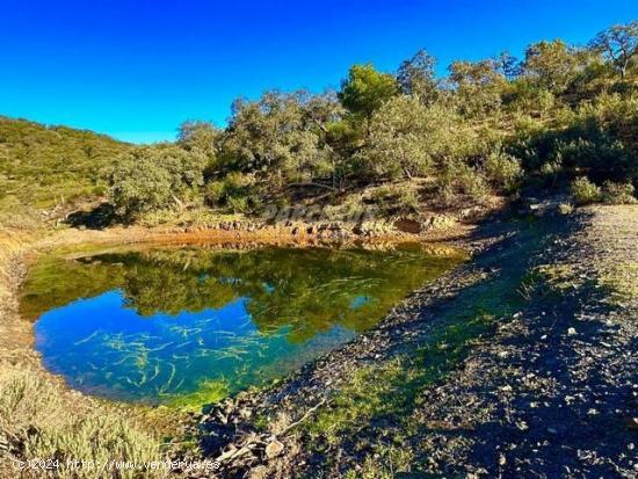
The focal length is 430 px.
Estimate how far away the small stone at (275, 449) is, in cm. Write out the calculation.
Endpoints: (264, 449), (284, 449)
Actual size ≈ 30.0 cm
Size in pixels = 284 − 264 = 20 px
Depth = focal length × actual size / size in pixels = 430 × 30.0 / 20 = 645.0 cm
